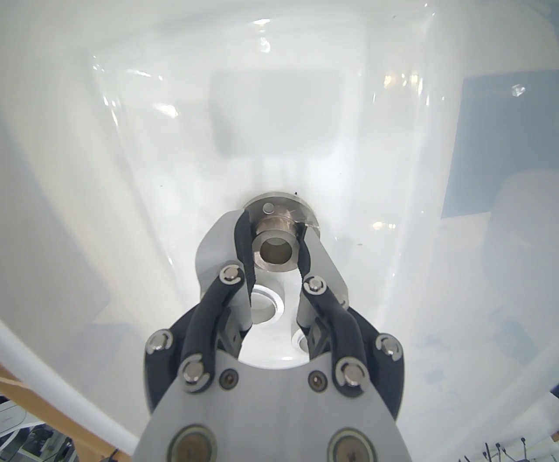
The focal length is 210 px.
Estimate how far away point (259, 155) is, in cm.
12.3
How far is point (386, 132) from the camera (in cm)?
11.2
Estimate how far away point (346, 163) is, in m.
0.121
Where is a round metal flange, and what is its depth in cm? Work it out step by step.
Pixel: (274, 214)
Edge pixels: (277, 192), (291, 269)
Span in pixels = sqrt((291 - 277)^2 + (269 - 192)^2) = 78 px
Physical span ≈ 5.1 cm
Depth = focal length * physical span / span in pixels = 210 * 5.1 / 78 = 13.7 cm
